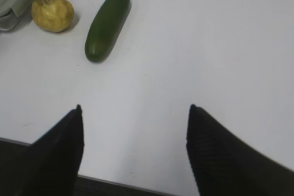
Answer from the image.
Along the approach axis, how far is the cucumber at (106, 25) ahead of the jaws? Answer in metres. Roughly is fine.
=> 0.32
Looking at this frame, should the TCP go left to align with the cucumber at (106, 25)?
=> Yes
